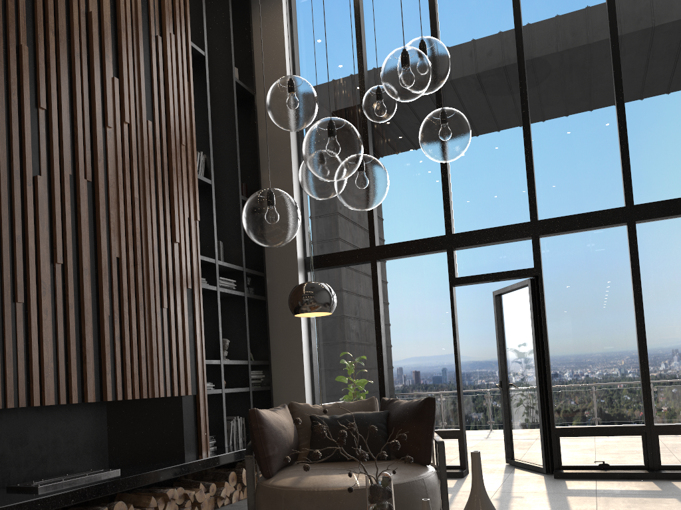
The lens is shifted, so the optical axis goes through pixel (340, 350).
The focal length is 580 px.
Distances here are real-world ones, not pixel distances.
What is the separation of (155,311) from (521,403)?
3860mm

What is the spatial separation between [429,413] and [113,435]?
8.53 ft

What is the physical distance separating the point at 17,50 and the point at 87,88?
56 centimetres

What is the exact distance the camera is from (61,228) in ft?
13.1

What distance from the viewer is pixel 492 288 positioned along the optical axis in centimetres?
2331

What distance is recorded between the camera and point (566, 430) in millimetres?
5612

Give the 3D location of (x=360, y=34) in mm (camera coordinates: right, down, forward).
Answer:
(222, -3568, 6589)

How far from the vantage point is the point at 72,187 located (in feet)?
13.5

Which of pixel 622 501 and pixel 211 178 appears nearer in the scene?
pixel 622 501

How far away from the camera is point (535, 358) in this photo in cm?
584

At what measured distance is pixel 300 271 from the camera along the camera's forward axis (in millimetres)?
6697

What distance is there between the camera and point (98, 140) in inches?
170

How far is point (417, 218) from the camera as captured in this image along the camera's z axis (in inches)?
251

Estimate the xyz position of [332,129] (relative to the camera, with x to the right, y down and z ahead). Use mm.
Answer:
(-31, -820, 2161)

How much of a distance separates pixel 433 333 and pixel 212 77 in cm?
382

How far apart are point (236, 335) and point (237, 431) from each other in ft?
3.45

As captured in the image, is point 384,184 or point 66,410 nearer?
point 384,184

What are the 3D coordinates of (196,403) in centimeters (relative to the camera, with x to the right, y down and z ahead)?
(-129, 48, 522)

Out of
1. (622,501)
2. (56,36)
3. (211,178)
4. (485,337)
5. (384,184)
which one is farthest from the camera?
(485,337)

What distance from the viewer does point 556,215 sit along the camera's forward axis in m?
5.80

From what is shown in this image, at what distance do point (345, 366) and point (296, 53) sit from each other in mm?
3805

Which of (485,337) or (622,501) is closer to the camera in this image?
(622,501)

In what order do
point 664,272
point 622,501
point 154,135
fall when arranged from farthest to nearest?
point 664,272 > point 154,135 > point 622,501
